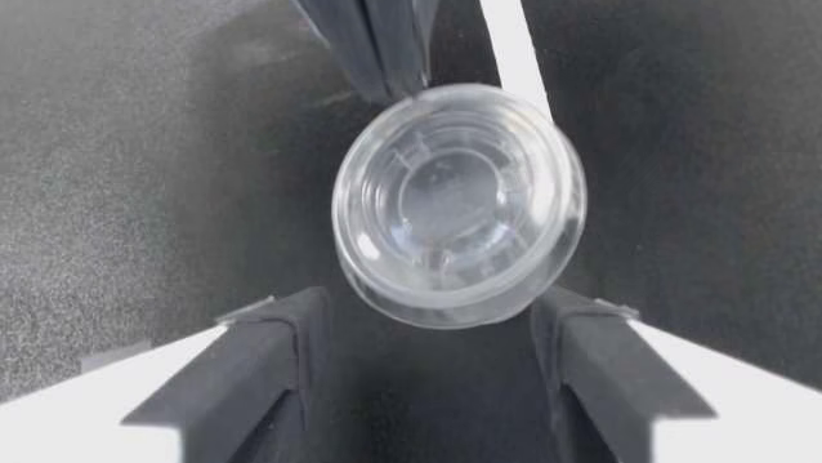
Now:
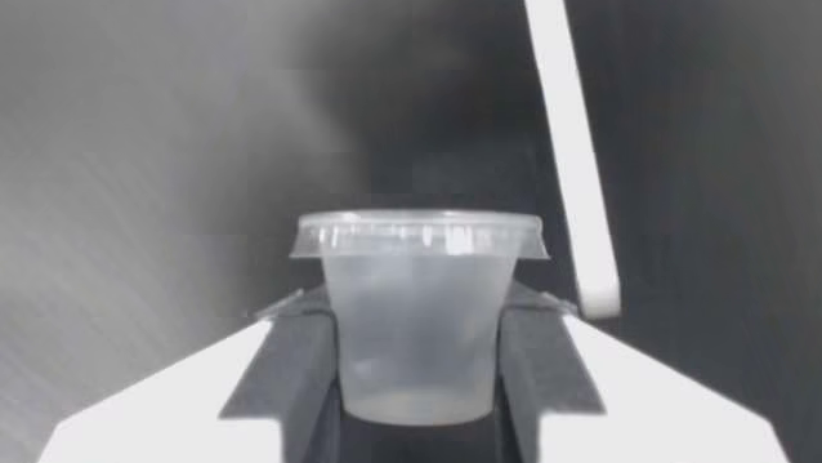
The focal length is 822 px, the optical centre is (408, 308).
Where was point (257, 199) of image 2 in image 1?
[180, 144]
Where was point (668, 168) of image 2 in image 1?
[622, 58]
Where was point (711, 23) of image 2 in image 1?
out of view
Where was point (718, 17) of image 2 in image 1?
out of view
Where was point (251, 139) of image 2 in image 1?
[171, 83]
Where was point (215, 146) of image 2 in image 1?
[134, 94]
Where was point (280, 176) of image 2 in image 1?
[203, 117]
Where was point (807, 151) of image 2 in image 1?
[776, 21]
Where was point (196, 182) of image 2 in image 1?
[116, 135]
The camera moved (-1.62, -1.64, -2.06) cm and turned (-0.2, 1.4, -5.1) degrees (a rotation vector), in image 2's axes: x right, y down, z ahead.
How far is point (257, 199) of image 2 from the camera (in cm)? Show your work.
Same point in image 1: (180, 144)
Lens distortion: small
Corrected for the turn = (180, 144) rotated by (0.2, -1.4, 5.1) degrees = (174, 119)
Parallax in x = 174 - 257 = -83 px
Pixels from centre = 174 - 408 = -234 px
Depth = (focal length × move right - pixels from centre × move ahead) / parallax = (822 × (-1.62) - (-234) × (-2.06)) / (-83) = (-1331.64 - 482.04) / (-83) = -1813.68 / (-83) = 21.9 cm
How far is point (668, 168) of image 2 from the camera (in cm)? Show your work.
Same point in image 1: (622, 58)
Lens distortion: small
Corrected for the turn = (622, 58) rotated by (0.2, -1.4, 5.1) degrees = (622, 75)
Parallax in y = 75 - 168 = -93 px
Pixels from centre = 75 - 308 = -233 px
Depth = (focal length × move down - pixels from centre × move ahead) / parallax = (822 × (-1.64) - (-233) × (-2.06)) / (-93) = (-1348.08 - 479.98) / (-93) = -1828.06 / (-93) = 19.7 cm
